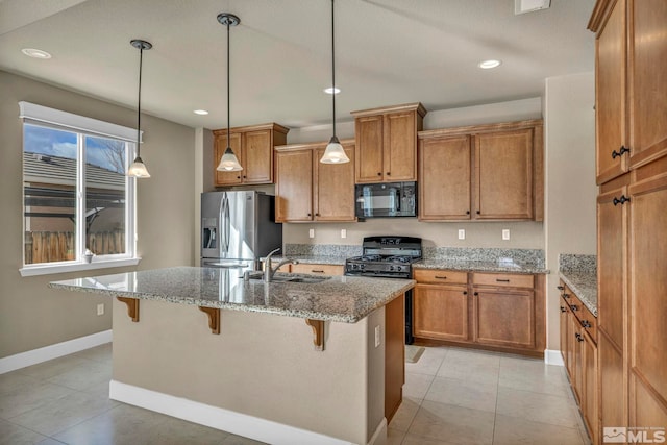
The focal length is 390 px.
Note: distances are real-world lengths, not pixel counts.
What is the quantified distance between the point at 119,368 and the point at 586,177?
4.07 meters

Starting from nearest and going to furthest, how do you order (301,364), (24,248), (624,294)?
1. (624,294)
2. (301,364)
3. (24,248)

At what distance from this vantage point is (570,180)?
11.2 feet

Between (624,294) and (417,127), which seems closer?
(624,294)

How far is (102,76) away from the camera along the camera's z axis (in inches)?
134

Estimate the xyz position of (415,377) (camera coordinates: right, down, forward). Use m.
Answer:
(0.69, 1.31, 3.24)

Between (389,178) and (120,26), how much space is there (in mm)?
2817

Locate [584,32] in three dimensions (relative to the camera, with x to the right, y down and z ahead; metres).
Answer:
(1.70, -1.29, 2.61)

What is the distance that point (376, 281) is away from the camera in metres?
2.51

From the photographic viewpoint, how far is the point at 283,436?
7.22 ft

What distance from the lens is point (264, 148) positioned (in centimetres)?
505

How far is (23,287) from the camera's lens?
3457 millimetres

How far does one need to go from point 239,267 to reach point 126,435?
2.47 m

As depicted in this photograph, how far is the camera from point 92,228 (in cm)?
407

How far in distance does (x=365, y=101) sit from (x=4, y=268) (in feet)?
12.1

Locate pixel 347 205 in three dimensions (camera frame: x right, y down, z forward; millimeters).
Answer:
(168, -200, 4613)

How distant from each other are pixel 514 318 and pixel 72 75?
459 centimetres

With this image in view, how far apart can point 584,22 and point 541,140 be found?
1458 millimetres

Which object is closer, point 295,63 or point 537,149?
point 295,63

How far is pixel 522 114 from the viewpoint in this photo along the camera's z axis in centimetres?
410

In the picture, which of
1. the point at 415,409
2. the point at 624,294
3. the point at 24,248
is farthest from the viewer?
the point at 24,248

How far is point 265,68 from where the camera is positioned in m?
3.24

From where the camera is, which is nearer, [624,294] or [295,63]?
[624,294]
